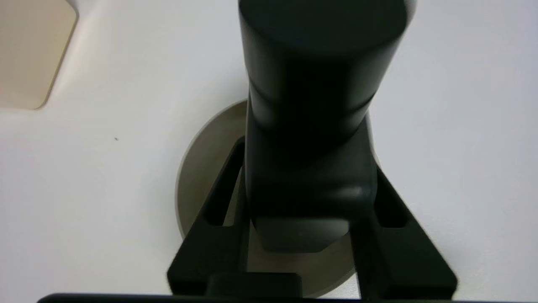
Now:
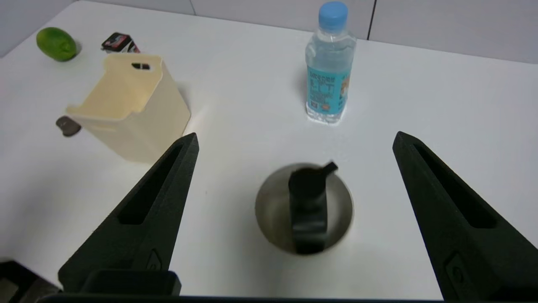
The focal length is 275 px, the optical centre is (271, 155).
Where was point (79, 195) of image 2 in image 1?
out of view
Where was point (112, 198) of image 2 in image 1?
out of view
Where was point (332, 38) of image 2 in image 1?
out of view
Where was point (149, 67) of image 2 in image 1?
out of view
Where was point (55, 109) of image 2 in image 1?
out of view
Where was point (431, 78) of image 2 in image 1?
out of view
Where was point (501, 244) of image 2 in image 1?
on the gripper
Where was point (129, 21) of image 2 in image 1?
out of view
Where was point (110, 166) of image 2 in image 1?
out of view
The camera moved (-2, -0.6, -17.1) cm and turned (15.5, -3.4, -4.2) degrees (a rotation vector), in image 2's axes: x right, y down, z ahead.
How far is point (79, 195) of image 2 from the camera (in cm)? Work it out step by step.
Match in image 1: out of view, so can't triangulate
Depth: about 41.6 cm
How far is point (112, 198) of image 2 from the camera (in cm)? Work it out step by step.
Match in image 1: out of view, so can't triangulate
Depth: about 40.6 cm
